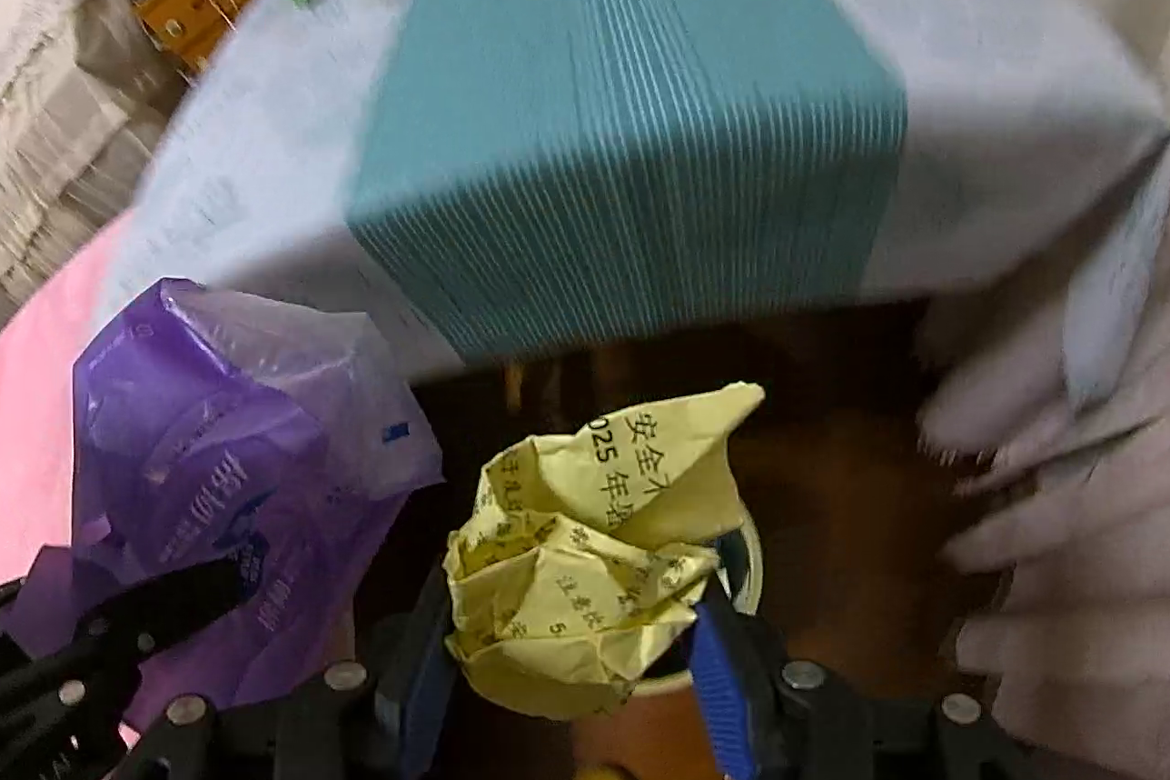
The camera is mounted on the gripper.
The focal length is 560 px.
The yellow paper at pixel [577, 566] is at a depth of 9.8 centimetres.
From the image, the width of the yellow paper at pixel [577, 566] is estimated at 4.8 centimetres.
